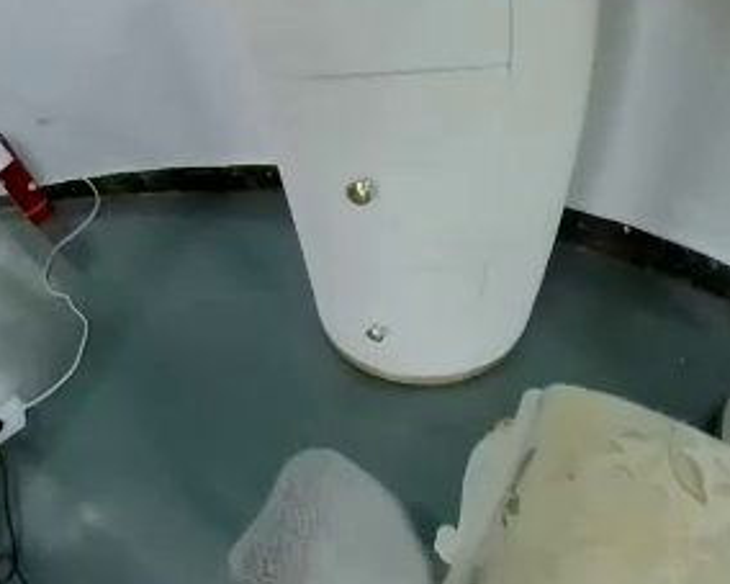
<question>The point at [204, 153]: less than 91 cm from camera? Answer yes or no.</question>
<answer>no</answer>
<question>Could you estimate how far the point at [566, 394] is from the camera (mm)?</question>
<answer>192</answer>
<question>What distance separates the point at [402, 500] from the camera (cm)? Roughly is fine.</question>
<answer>53</answer>
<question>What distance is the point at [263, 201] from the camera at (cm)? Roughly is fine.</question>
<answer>115</answer>
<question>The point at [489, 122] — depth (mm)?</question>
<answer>370</answer>
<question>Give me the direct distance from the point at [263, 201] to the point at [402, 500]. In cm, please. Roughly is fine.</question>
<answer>91</answer>
